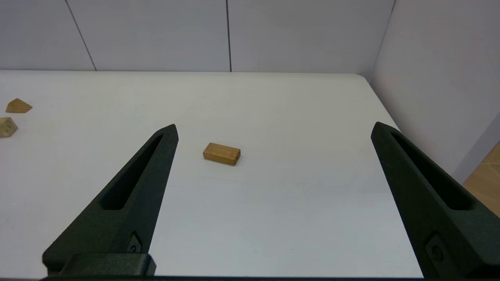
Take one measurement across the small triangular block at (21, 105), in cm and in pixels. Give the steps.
Real span: about 4.6 cm
Opposite edges: (7, 105), (30, 106)
Apparent span = sqrt((30 - 7)^2 + (106 - 105)^2) = 23 px
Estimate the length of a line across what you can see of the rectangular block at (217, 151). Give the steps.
Real span: about 5.8 cm
Opposite edges: (205, 149), (239, 157)
Apparent span = sqrt((239 - 205)^2 + (157 - 149)^2) = 35 px
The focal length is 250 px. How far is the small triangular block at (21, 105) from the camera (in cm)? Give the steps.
Depth = focal length * real span / apparent span = 250 * 4.6 / 23 = 50.0 cm
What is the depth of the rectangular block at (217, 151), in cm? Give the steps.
Depth = focal length * real span / apparent span = 250 * 5.8 / 35 = 41.4 cm
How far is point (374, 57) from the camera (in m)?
0.64
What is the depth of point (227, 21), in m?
0.60
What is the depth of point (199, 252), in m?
0.29
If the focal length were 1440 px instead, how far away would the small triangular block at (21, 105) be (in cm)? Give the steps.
Depth = focal length * real span / apparent span = 1440 * 4.6 / 23 = 288.0 cm
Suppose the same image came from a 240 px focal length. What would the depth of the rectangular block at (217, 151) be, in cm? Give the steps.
Depth = focal length * real span / apparent span = 240 * 5.8 / 35 = 39.8 cm
